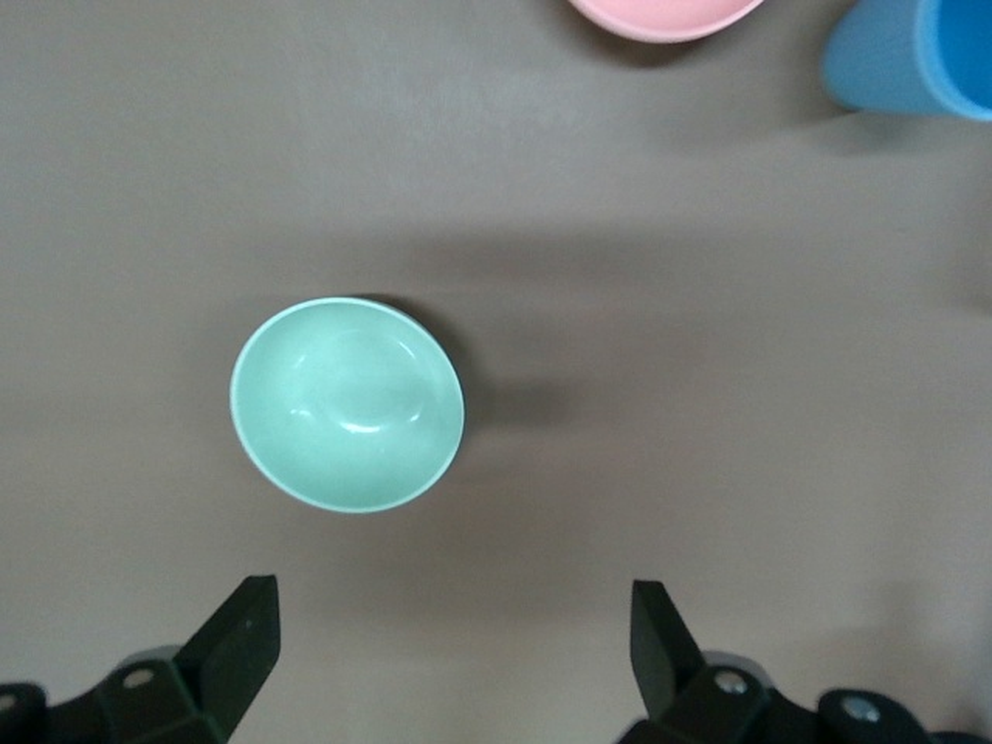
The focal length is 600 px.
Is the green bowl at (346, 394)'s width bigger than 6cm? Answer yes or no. yes
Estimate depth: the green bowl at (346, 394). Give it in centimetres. roughly 38.9cm
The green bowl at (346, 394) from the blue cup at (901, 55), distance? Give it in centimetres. roughly 34.0cm
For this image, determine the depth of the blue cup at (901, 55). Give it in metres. roughly 0.260m
